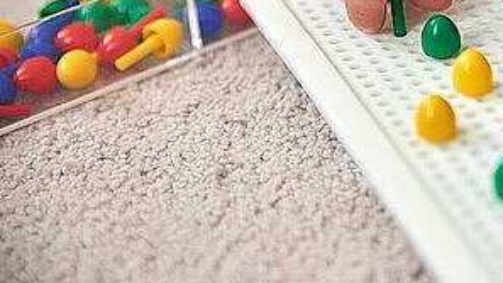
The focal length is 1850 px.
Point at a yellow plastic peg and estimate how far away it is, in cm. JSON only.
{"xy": [153, 43], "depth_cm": 55.8}
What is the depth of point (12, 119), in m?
0.539
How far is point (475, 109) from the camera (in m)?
0.491
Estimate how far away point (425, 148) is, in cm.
47.8
